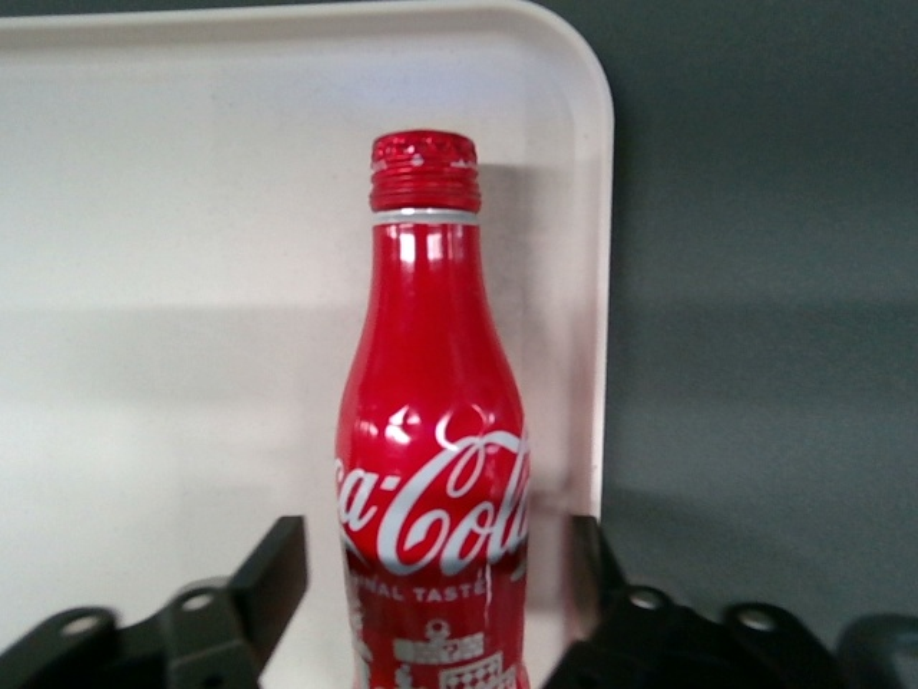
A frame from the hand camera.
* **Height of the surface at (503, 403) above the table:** 5.3 cm
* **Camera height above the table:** 18.1 cm
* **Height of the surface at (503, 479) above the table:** 5.6 cm
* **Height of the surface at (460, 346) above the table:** 5.5 cm
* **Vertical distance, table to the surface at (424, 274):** 5.4 cm
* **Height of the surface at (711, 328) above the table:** 0.0 cm
